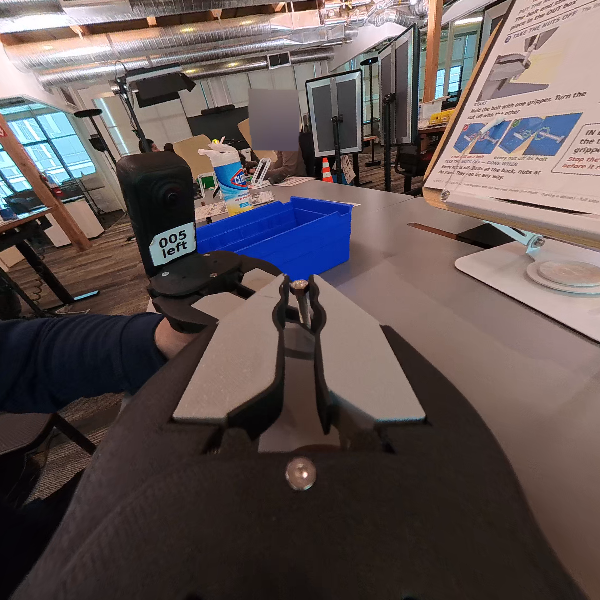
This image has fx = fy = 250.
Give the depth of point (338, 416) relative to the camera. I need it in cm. 7.1
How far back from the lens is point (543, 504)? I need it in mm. 158
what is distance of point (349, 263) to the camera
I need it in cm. 47.8
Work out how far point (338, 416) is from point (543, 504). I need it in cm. 19.2
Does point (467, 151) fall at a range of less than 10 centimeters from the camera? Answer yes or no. No.
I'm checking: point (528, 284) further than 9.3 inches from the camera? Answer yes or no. Yes.
